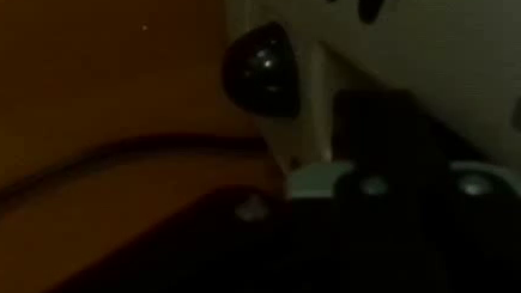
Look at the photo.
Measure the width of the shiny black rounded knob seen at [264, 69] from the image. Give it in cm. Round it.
Roughly 2 centimeters.
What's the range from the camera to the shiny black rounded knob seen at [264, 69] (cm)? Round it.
Around 21 centimeters.
